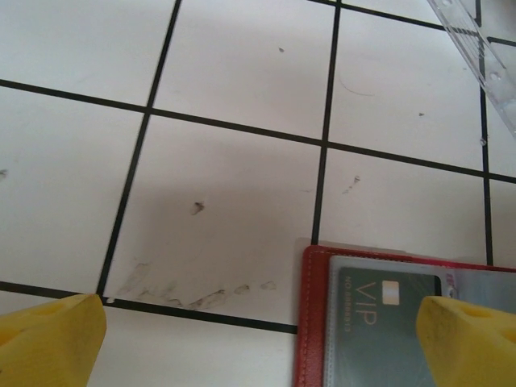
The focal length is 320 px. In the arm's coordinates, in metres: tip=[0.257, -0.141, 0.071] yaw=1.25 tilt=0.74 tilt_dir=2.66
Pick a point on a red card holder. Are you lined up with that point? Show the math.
Red card holder: pixel (309, 366)
Where the gripper would land if it went straight down: (241, 300)
Gap right in the image ≈ 0.032 m
Gap up in the image ≈ -0.030 m
Image right, in the arm's axes = (cos(yaw), sin(yaw)) = (cos(1.25), sin(1.25)) = (0.315, 0.949)
Image up, in the arm's axes = (-sin(yaw), cos(yaw)) = (-0.949, 0.315)
Move = gap right × image right + gap up × image up = 0.032 × (0.315, 0.949) + (-0.030) × (-0.949, 0.315) = (0.039, 0.021) m
Target = tip + move = (0.257, -0.141) + (0.039, 0.021) = (0.296, -0.120) m
Distance to move = √(0.039² + 0.021²) = 0.044 m
Lined up (within 0.02 m)? 0.044 ≥ 0.02, so no
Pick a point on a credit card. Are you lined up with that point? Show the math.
Credit card: pixel (373, 350)
Where the gripper would land if it went straight down: (241, 300)
Gap right in the image ≈ 0.064 m
Gap up in the image ≈ -0.023 m
Image right, in the arm's axes = (cos(yaw), sin(yaw)) = (cos(1.25), sin(1.25)) = (0.315, 0.949)
Image up, in the arm's axes = (-sin(yaw), cos(yaw)) = (-0.949, 0.315)
Move = gap right × image right + gap up × image up = 0.064 × (0.315, 0.949) + (-0.023) × (-0.949, 0.315) = (0.042, 0.053) m
Target = tip + move = (0.257, -0.141) + (0.042, 0.053) = (0.299, -0.088) m
Distance to move = √(0.042² + 0.053²) = 0.068 m
Lined up (within 0.02 m)? 0.068 ≥ 0.02, so no
